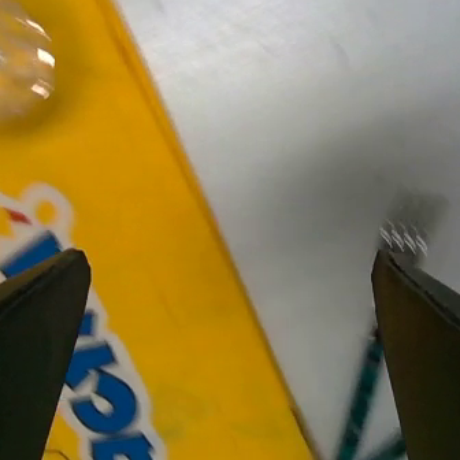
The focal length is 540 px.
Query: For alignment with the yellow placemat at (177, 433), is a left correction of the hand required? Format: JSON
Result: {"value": true}
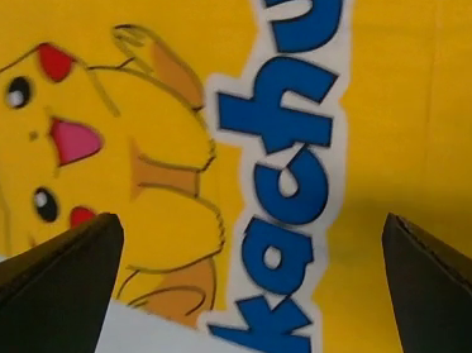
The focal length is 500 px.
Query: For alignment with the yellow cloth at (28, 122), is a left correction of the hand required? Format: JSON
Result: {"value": true}
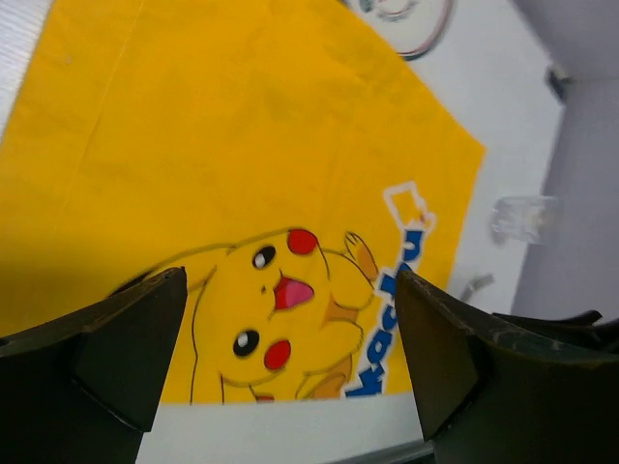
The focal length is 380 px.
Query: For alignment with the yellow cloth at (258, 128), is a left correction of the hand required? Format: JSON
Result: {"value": true}
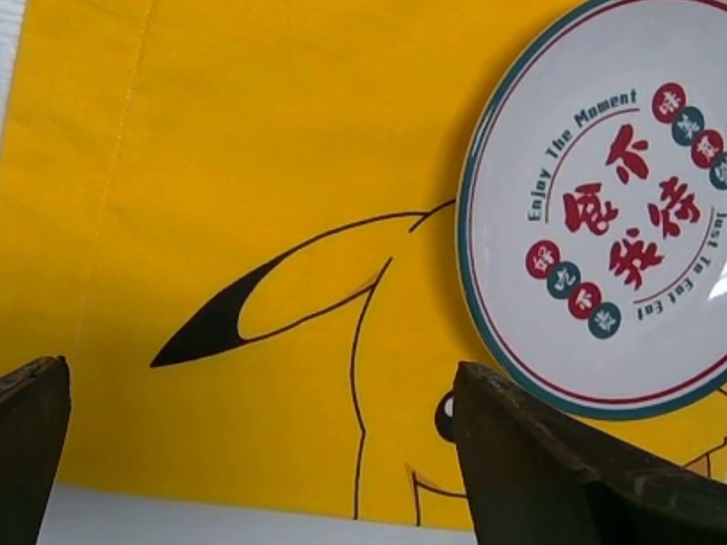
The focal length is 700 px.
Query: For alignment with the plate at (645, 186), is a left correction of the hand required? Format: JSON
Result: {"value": false}
